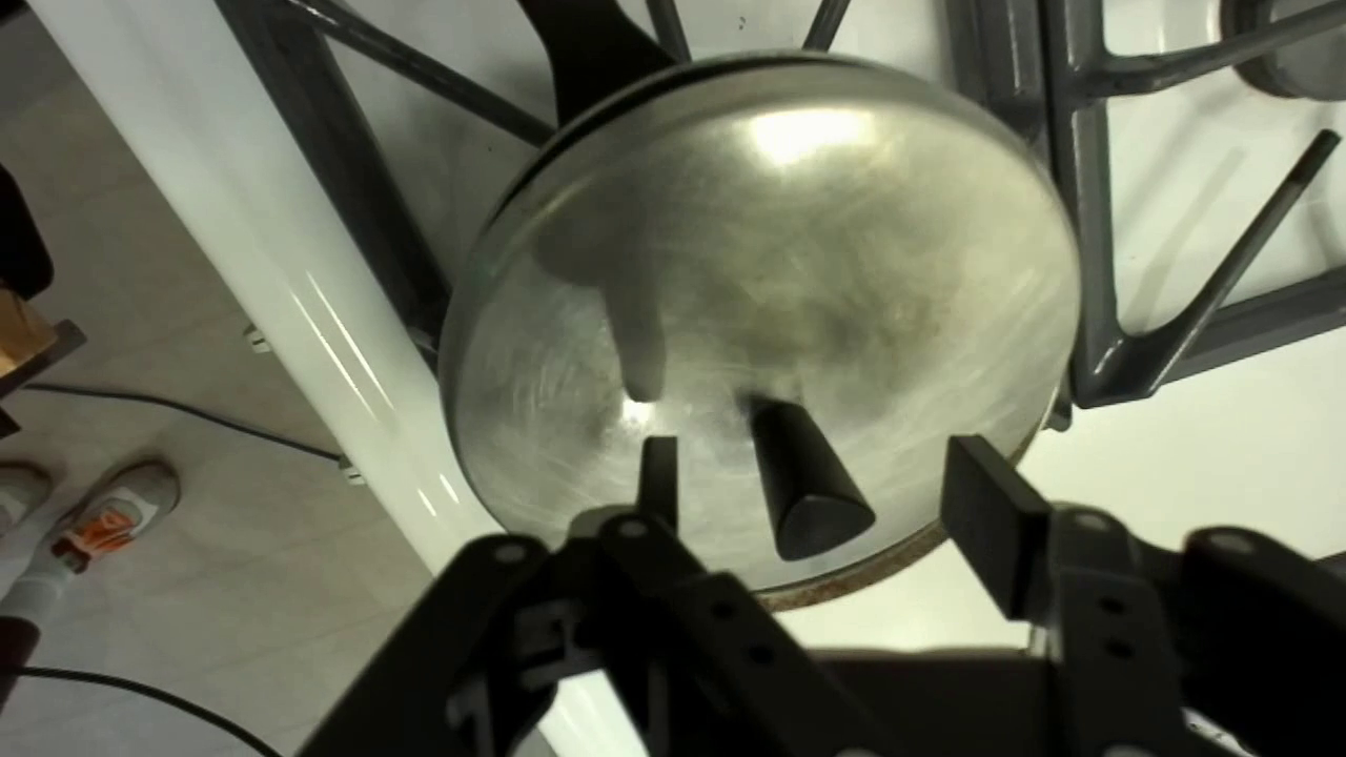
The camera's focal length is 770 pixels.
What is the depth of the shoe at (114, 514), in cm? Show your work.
Physical span ≈ 11.6 cm
Edges: (96, 486), (131, 541)
Apparent span = √((131 − 96)² + (541 − 486)²) = 65 px
Depth = focal length × physical span ÷ apparent span = 770 × 11.6 ÷ 65 = 137.4 cm
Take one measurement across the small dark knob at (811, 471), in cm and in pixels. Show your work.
Physical span ≈ 3.3 cm
Edges: (797, 405), (829, 549)
Apparent span = √((829 − 797)² + (549 − 405)²) = 148 px
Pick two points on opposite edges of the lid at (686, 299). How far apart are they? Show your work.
Physical span ≈ 13.7 cm
Edges: (473, 252), (1058, 382)
Apparent span = √((1058 − 473)² + (382 − 252)²) = 599 px
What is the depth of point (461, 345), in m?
0.16
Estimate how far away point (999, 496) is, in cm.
13.9
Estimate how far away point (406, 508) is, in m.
0.31
